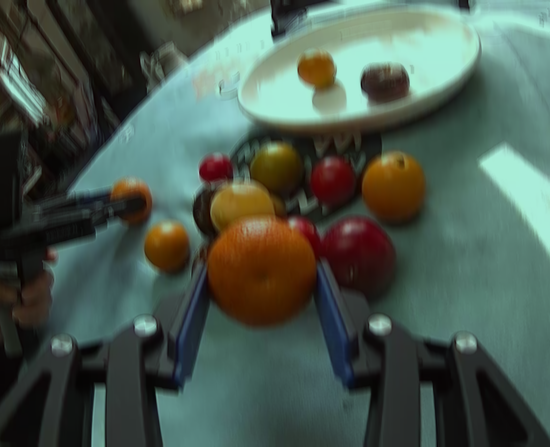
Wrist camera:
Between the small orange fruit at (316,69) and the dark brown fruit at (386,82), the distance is 7.7 cm.
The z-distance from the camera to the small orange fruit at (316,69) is 25.4 cm.
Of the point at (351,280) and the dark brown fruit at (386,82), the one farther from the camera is the dark brown fruit at (386,82).
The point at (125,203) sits 24.4 cm from the camera.
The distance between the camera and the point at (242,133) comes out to 28.9 cm.
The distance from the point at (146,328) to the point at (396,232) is 13.7 cm.
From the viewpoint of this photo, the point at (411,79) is 22.4 cm away.
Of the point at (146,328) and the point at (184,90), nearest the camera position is the point at (146,328).
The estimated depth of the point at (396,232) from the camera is 16.0 cm.
